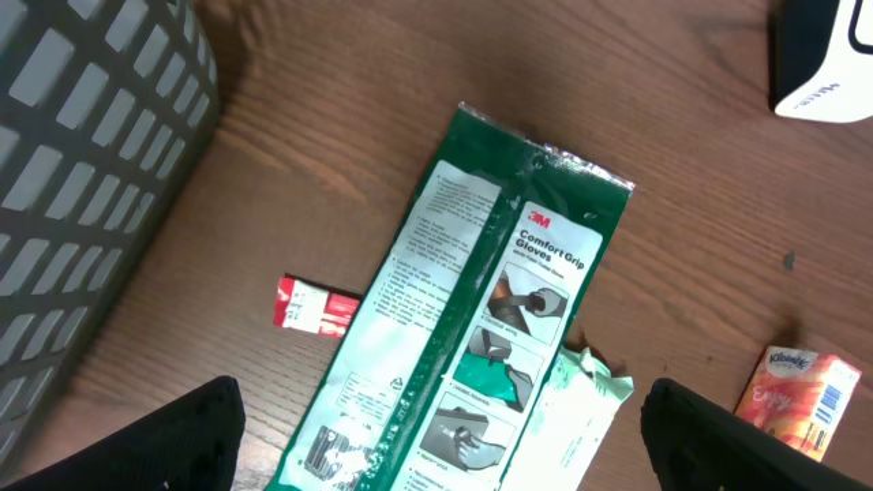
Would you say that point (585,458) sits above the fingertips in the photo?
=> no
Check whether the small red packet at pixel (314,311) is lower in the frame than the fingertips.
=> no
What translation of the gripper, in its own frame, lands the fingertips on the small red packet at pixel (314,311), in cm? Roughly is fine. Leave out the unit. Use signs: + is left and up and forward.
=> 9, -10, 18
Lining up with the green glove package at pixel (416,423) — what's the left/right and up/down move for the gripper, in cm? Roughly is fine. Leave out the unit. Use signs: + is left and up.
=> 1, -15
